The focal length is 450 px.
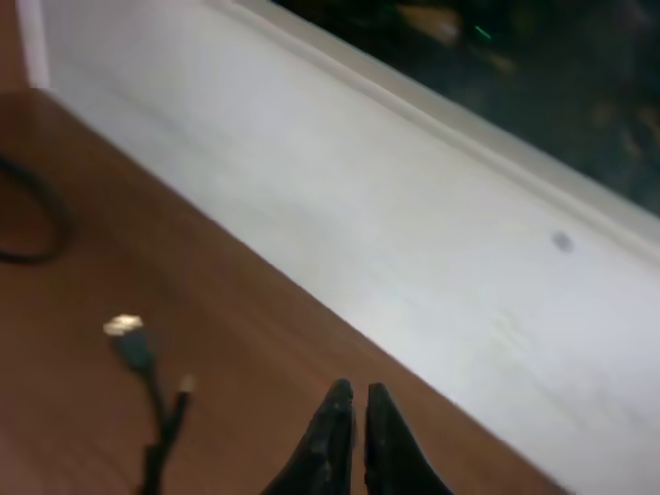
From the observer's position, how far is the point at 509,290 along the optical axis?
1.827 ft

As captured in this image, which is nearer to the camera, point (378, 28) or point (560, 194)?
point (560, 194)

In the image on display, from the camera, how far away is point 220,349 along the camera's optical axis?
2.172 ft

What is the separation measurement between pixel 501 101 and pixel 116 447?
604mm

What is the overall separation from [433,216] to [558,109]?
19.3 cm

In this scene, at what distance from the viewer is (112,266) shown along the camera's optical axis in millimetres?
720

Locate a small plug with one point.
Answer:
[129,332]

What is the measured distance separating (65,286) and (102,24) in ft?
1.56

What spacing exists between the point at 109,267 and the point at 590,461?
30.02 inches

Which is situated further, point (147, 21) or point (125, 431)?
point (147, 21)

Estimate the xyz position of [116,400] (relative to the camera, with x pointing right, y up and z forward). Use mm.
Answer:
(-262, -189, 569)

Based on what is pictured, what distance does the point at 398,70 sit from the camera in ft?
1.89

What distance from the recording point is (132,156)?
928 millimetres

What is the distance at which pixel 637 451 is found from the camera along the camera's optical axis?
544 mm

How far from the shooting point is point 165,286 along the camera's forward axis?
0.72 meters

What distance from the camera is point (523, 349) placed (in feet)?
1.90

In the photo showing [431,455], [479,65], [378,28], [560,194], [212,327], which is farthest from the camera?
[212,327]

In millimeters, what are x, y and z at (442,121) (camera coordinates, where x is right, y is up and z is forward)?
(135, 151, 527)
